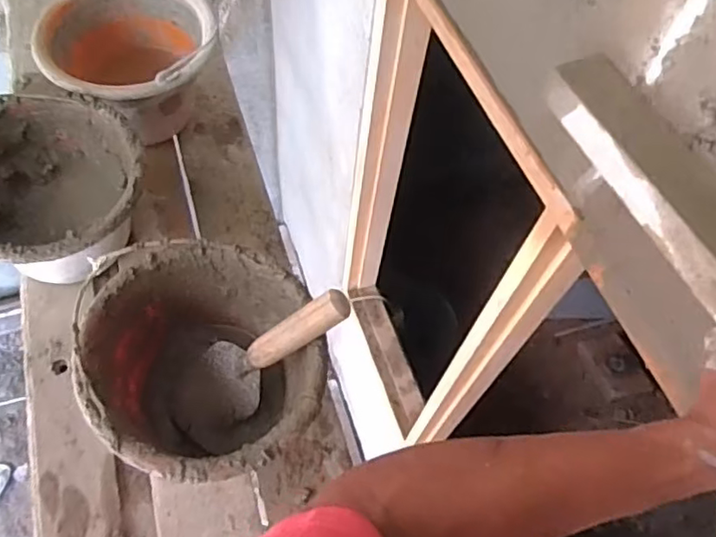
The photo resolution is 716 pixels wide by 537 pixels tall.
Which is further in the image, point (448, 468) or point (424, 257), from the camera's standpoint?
point (424, 257)

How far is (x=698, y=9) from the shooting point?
502mm

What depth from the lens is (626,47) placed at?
0.585 m

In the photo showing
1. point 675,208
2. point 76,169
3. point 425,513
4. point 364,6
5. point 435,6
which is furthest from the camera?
point 364,6

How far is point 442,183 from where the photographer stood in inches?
89.42

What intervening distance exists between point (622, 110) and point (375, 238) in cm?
130.1

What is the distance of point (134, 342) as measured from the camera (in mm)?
687

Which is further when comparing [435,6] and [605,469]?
[435,6]

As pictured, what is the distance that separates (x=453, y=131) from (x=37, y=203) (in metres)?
1.612

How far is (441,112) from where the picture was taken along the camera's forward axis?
213.3cm

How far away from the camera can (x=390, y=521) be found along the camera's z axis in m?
0.374

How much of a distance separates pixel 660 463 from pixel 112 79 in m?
0.925

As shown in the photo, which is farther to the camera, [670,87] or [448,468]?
[670,87]

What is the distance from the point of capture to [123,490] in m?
0.690

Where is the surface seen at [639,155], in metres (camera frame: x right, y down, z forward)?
(0.234, -0.096, 0.540)

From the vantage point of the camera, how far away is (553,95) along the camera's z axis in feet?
2.011

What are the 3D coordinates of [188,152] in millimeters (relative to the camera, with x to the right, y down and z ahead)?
(-280, -189, 963)

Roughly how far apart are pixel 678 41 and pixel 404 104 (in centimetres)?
85.3

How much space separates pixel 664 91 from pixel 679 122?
0.100ft

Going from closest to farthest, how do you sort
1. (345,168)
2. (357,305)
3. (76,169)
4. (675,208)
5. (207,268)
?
(675,208) < (207,268) < (76,169) < (345,168) < (357,305)

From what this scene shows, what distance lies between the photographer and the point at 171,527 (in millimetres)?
676

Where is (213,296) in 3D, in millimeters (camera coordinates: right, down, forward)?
(-175, 33, 713)

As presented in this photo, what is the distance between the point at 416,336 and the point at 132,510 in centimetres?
185.6
